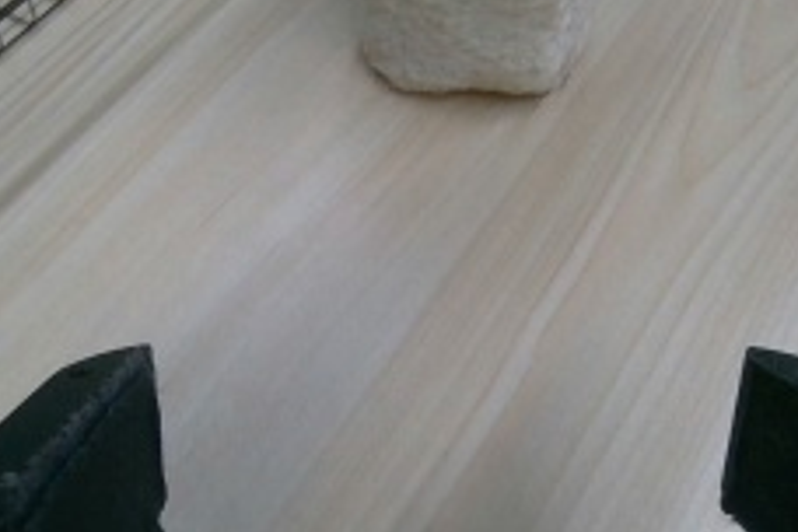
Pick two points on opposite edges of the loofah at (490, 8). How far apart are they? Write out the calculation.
Actual size ≈ 5.5 cm
Endpoints: (362, 8), (589, 8)
Apparent size = 589 - 362 = 227 px
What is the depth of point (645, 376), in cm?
17.1
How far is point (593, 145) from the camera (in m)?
0.20
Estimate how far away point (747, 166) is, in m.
0.19
